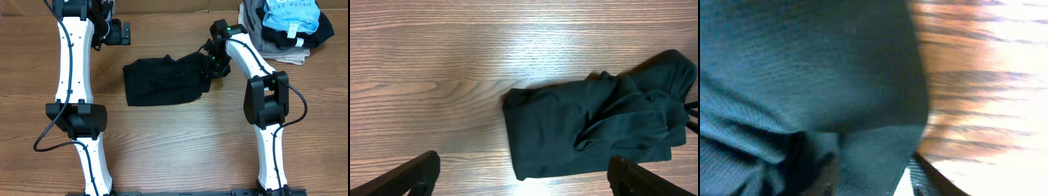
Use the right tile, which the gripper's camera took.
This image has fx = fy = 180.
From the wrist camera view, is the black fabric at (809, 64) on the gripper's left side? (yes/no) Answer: yes
